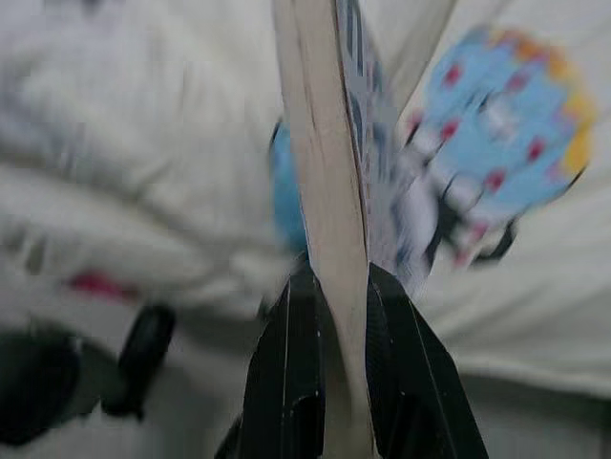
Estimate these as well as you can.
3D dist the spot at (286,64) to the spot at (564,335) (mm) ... 287
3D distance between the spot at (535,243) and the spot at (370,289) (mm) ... 234
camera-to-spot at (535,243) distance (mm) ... 274
